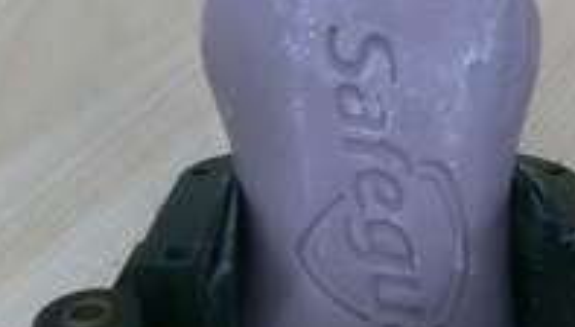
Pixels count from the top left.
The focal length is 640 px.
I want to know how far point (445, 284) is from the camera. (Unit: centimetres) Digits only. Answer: 7.0
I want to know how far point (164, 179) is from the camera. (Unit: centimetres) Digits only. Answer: 17.5
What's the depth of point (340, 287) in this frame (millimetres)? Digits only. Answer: 71
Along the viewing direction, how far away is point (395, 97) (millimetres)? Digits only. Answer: 69
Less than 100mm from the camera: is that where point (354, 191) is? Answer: Yes.
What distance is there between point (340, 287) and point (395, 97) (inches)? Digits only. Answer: 0.9
